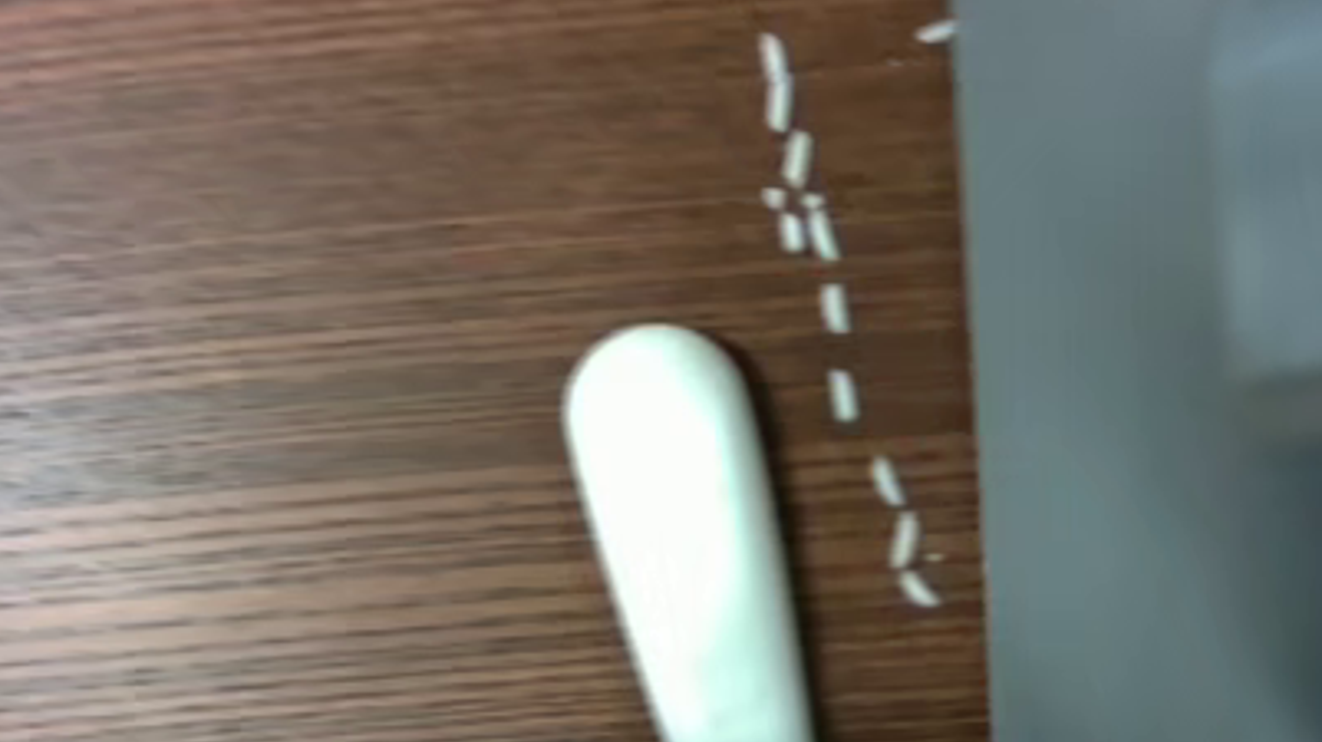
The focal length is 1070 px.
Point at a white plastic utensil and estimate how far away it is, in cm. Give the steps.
Location: (667, 453)
Edge pixels: (661, 732), (805, 696)
Size in pixels = sqrt((805 - 661)^2 + (732 - 696)^2) = 148 px
Actual size ≈ 1.9 cm
Depth = focal length * actual size / size in pixels = 1070 * 1.9 / 148 = 13.7 cm
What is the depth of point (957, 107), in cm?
13.5
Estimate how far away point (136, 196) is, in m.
0.137
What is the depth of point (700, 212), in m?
0.136
